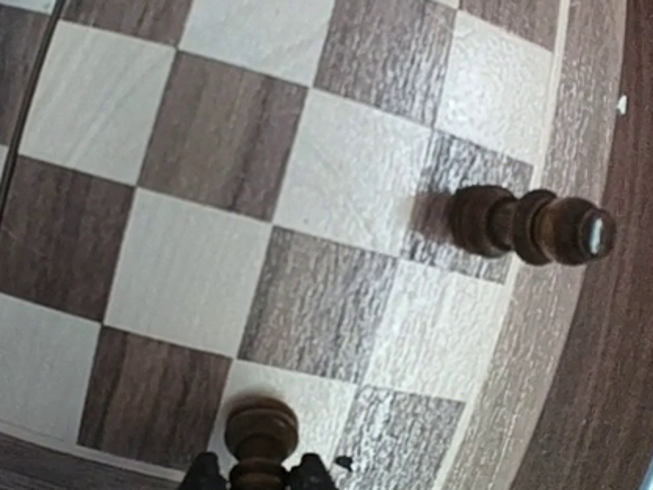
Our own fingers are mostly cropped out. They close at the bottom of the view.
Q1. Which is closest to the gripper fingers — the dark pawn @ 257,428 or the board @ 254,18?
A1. dark pawn

